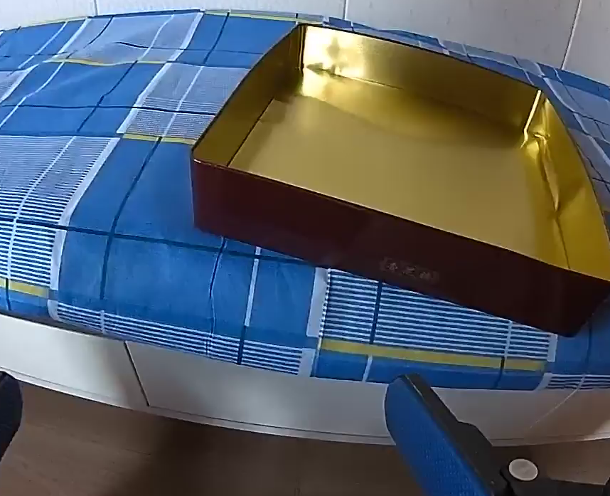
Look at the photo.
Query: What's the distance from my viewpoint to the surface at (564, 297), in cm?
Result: Roughly 23.0 centimeters.
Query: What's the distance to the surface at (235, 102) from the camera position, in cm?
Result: Roughly 30.0 centimeters.
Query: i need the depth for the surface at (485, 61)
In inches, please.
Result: Roughly 22.3 inches.
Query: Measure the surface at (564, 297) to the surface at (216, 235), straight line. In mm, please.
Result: Roughly 222 millimeters.
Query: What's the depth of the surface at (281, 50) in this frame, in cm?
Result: Roughly 38.8 centimeters.
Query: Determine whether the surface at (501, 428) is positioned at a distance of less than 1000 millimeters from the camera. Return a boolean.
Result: True
